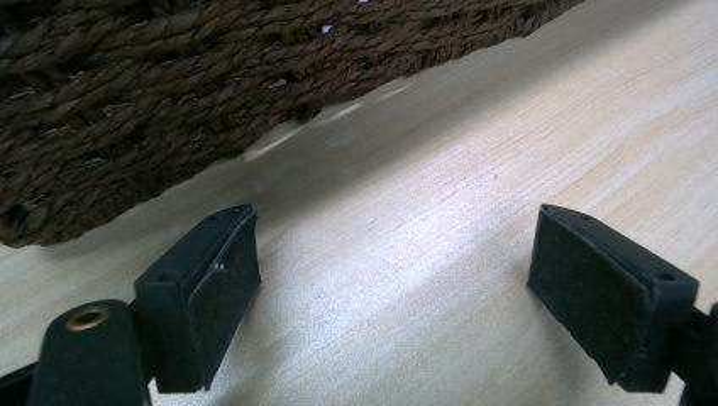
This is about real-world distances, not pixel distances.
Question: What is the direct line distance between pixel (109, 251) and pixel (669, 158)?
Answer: 0.179 m

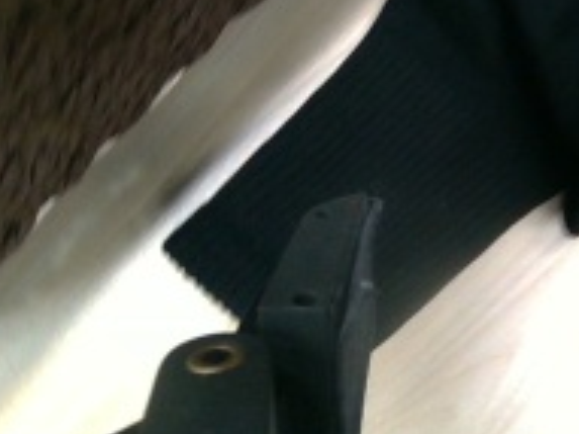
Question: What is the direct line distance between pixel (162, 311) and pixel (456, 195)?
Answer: 0.099 m

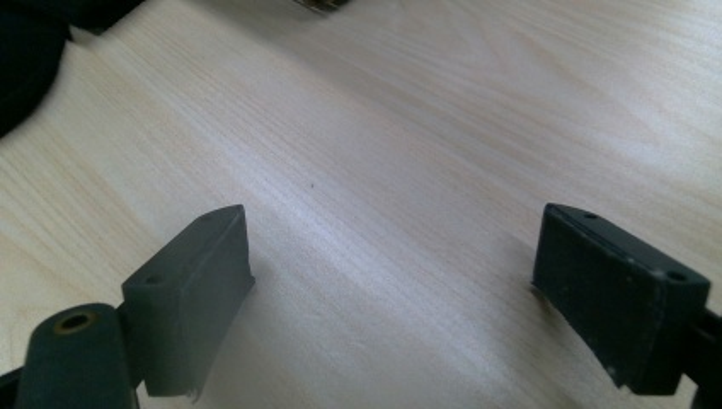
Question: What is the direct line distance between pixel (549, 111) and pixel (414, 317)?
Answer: 0.085 m

